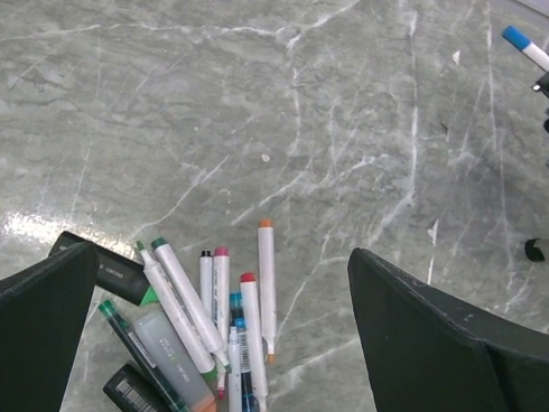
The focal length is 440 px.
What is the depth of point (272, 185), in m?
0.38
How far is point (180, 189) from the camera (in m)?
0.35
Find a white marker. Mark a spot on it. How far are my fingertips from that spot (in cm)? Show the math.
Where the fingertips would meet: pixel (222, 256), depth ≈ 14.9 cm
White marker: pixel (159, 282), depth ≈ 31.0 cm
Forward = object depth - fingertip depth = 31.0 - 14.9 = 16.1 cm
Right of the fingertips ≈ -5.0 cm
Down from the fingertips ≈ 3.8 cm
Distance = √(forward² + right² + down²) = √(16.1² + (-5.0)² + 3.8²) = 17.3 cm
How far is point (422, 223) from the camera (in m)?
0.41
